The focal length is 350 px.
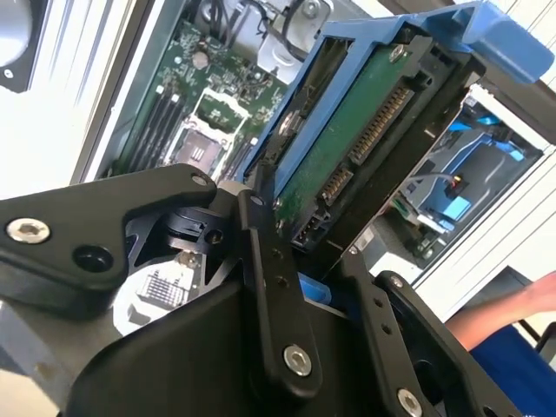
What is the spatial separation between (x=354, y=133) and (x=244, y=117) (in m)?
0.39

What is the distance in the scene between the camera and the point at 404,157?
0.10 m

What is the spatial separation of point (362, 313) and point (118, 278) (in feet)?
0.20

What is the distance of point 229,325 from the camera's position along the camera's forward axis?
7.5cm

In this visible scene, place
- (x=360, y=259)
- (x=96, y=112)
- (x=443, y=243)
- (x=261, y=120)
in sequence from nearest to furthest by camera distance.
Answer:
(x=360, y=259) → (x=96, y=112) → (x=443, y=243) → (x=261, y=120)

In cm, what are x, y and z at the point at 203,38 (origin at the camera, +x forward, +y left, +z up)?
(43.1, 9.2, 21.2)

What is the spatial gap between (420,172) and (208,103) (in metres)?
0.29

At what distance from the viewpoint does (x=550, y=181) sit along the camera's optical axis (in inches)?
23.10

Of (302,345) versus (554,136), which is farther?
(554,136)

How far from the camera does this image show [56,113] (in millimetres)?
480

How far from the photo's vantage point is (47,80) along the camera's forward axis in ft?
1.51

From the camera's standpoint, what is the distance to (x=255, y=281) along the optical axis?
8.0cm

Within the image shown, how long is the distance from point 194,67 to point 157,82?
0.171ft

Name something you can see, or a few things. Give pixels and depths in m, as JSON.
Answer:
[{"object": "disk", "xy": [365, 130], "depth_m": 0.104}]

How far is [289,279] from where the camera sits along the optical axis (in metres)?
0.09

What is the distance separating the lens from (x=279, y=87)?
0.46m

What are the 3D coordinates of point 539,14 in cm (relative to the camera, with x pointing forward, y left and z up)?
(44.2, -34.1, 24.9)

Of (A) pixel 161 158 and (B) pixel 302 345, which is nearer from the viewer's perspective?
(B) pixel 302 345
